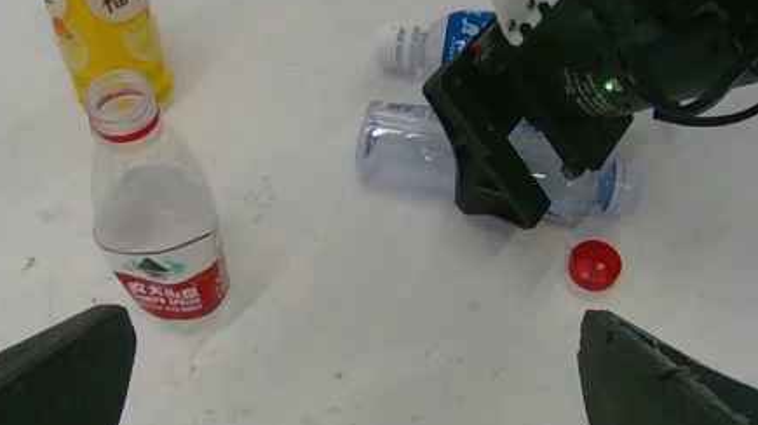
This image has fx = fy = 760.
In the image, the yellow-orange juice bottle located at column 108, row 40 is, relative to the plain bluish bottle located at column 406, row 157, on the left.
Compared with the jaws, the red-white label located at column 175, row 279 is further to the left in the image.
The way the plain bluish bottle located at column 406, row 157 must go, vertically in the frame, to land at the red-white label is down.
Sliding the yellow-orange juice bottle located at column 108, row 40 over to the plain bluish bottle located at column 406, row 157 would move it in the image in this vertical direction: down.
